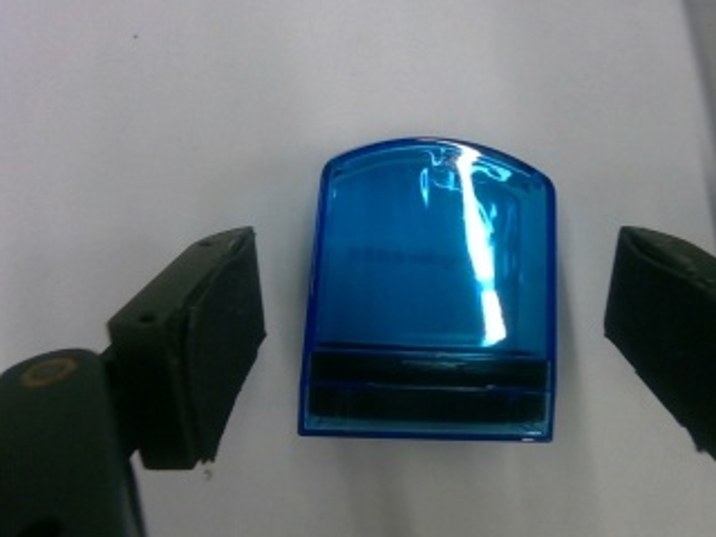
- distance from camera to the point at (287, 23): 0.112 m
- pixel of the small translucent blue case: (430, 294)
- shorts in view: 0
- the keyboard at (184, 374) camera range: not in the image
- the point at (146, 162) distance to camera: 0.111 m
